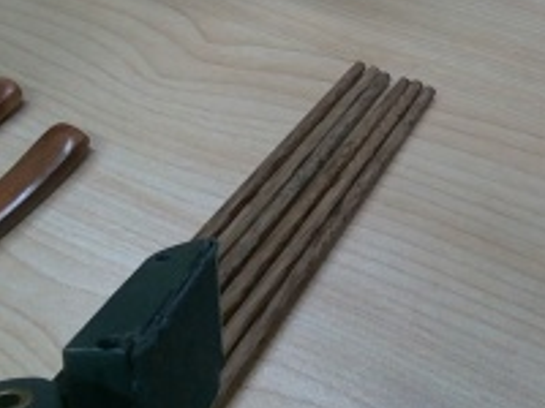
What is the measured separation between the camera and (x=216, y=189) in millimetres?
193

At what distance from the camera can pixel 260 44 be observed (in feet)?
0.773

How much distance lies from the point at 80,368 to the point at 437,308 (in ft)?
0.357

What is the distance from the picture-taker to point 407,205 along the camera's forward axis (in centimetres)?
17.8

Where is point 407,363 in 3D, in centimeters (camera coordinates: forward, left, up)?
(14.7, -3.5, -4.1)

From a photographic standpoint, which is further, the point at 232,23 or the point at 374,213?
the point at 232,23

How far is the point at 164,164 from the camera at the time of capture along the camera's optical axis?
0.203 m

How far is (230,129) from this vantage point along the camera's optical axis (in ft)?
0.685

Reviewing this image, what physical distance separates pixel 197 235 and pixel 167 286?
0.311 feet

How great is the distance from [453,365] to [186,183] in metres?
0.101

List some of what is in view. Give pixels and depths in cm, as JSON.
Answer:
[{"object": "chopsticks", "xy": [309, 199], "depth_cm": 18.0}]

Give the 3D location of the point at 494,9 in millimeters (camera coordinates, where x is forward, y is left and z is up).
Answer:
(232, -89, 78)

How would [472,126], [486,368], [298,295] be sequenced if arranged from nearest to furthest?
[486,368]
[298,295]
[472,126]

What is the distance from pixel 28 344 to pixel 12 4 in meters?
0.170

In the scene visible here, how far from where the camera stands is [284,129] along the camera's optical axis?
0.673 feet

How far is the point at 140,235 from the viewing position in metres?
0.185

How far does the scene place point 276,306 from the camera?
6.26 inches

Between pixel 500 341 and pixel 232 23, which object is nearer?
pixel 500 341
